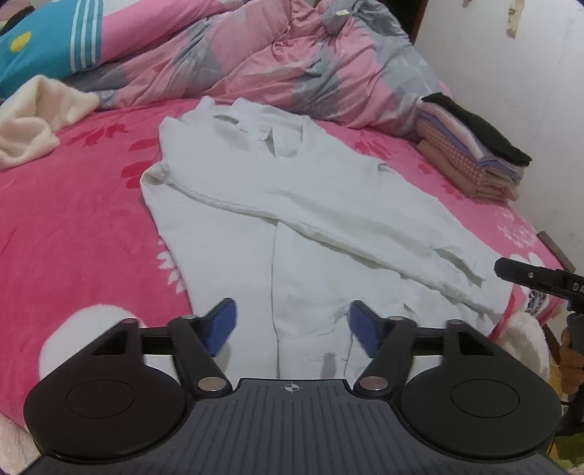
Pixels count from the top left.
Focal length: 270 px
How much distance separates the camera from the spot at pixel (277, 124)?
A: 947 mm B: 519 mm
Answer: B
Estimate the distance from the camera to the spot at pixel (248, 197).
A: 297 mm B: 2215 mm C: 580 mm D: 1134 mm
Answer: A
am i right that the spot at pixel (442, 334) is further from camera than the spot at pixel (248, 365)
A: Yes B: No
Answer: B
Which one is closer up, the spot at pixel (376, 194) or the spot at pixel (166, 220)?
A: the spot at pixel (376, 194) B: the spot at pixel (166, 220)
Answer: B
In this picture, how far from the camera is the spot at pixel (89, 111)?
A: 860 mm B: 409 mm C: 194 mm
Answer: B
